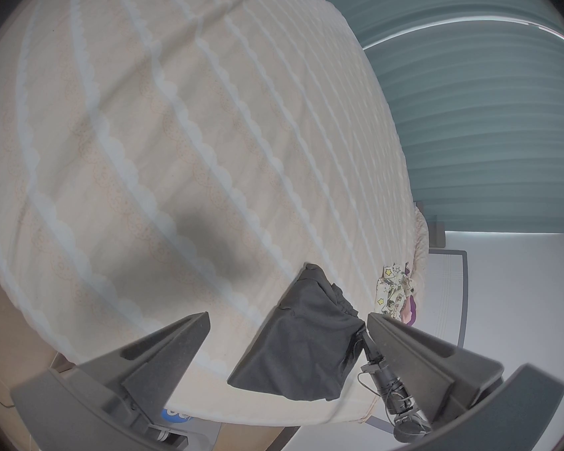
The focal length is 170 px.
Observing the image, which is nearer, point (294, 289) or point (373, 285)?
point (294, 289)

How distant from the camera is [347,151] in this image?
36.5 centimetres

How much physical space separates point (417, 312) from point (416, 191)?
3.563 ft

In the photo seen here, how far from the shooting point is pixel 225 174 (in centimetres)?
17.4

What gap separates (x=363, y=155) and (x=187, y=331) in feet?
1.682

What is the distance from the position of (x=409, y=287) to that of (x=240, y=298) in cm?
71.4

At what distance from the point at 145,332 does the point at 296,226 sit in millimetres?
215

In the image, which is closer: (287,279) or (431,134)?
(287,279)

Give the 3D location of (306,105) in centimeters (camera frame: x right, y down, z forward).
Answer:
(4.2, -21.5, 27.0)

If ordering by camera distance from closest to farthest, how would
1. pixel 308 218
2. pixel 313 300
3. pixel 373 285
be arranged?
1. pixel 313 300
2. pixel 308 218
3. pixel 373 285

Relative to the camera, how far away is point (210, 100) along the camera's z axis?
0.158 metres

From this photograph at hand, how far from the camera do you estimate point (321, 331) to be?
0.784ft

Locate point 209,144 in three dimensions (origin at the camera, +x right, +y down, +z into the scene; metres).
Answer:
(-0.074, -0.084, 0.162)

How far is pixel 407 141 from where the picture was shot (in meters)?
1.128

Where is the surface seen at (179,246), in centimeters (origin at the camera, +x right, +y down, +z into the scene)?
(-9.3, 1.8, 14.2)

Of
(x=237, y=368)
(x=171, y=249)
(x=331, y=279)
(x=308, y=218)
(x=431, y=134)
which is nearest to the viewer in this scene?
(x=171, y=249)

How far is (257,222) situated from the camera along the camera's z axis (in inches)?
7.91

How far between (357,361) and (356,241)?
392 millimetres

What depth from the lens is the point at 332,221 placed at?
12.18 inches

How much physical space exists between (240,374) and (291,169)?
0.907 ft

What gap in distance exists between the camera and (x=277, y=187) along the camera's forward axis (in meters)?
0.222

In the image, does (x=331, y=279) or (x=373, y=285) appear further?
(x=373, y=285)

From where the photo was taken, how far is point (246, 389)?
16.1cm
